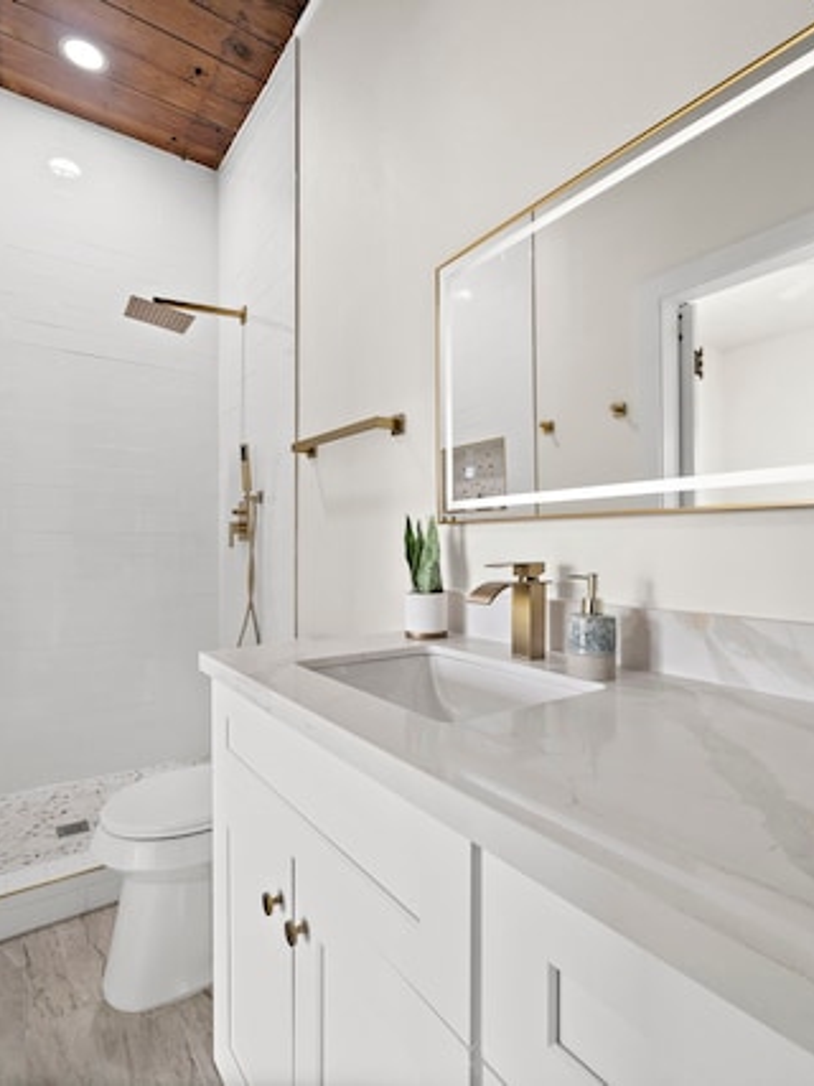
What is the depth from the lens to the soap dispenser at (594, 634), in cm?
89.4
